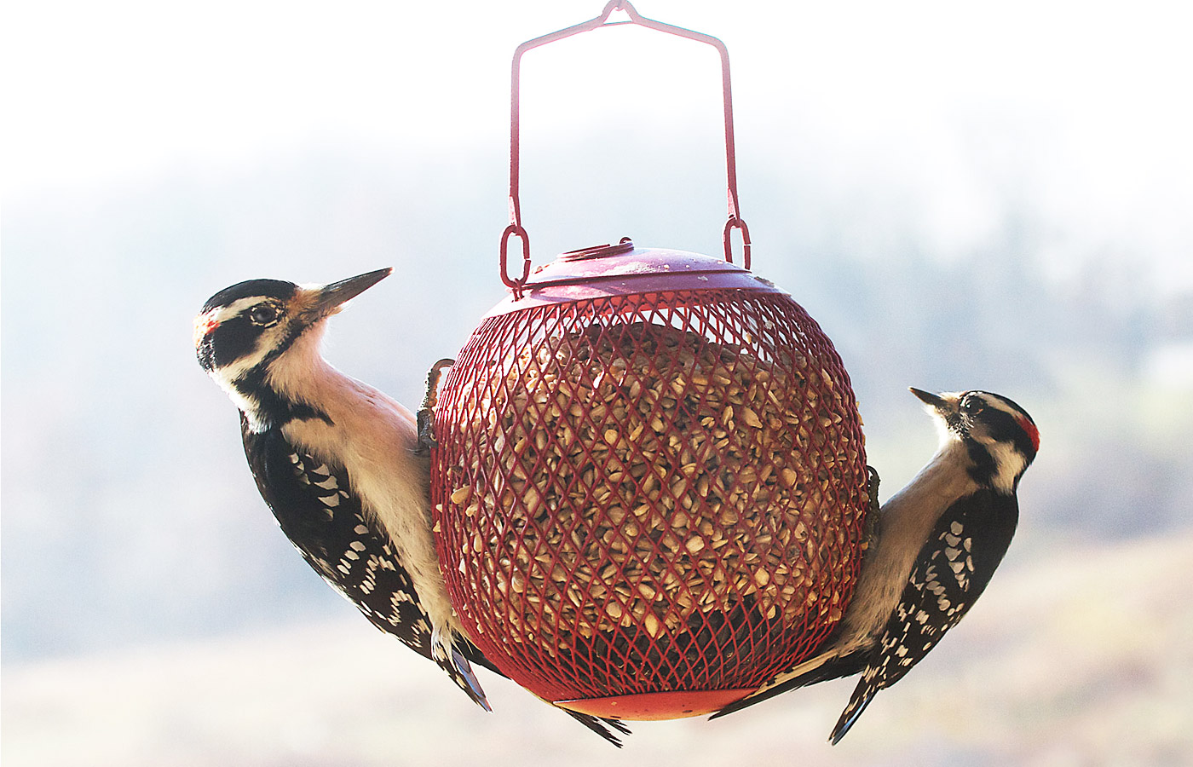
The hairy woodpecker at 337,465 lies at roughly 573 mm from the camera.
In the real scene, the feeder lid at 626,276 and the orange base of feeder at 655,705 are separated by 139 mm, point to point.
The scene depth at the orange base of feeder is 529 mm.
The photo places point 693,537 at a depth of 498 mm.
